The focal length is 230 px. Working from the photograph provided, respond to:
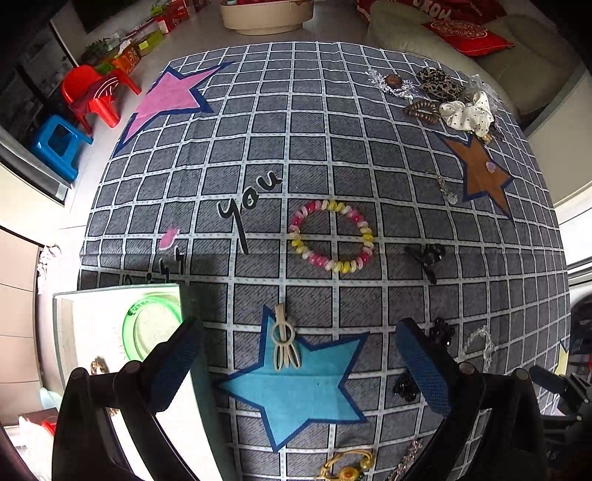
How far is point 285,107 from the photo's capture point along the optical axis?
0.233m

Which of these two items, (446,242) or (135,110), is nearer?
(446,242)

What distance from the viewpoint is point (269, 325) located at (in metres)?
0.176

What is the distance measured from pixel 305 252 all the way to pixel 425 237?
11.5 cm

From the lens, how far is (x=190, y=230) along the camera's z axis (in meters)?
0.195

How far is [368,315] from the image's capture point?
0.583 feet

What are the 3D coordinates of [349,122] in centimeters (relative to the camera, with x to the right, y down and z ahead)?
(5.9, -15.1, 22.8)

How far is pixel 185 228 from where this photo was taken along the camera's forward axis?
0.196m

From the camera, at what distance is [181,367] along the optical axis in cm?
7.8

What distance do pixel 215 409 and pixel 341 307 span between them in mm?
140

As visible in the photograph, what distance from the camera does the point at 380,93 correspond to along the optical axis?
24.4 cm

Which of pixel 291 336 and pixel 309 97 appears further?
pixel 309 97

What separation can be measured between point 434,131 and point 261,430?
387mm

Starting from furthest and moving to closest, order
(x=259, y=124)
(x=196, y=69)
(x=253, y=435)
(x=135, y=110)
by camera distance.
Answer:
(x=196, y=69) > (x=135, y=110) > (x=259, y=124) > (x=253, y=435)

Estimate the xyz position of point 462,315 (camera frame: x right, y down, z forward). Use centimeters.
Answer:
(16.0, 6.0, 17.5)

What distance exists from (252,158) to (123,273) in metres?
0.181

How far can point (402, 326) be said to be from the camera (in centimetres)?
9.6

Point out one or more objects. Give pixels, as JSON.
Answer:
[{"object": "sofa", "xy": [518, 74]}, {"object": "tiled floor", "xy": [207, 33]}, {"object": "blue stool", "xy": [59, 146]}, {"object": "red cushion", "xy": [468, 34]}, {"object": "red plastic chair", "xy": [94, 94]}]
